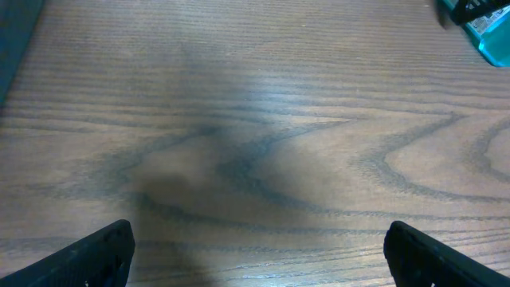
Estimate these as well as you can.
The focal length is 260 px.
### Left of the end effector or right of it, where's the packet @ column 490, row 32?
Should be right.

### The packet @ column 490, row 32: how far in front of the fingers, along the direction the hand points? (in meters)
Roughly 0.195 meters.

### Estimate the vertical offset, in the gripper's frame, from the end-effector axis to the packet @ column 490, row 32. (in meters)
Should be 0.060 meters up.

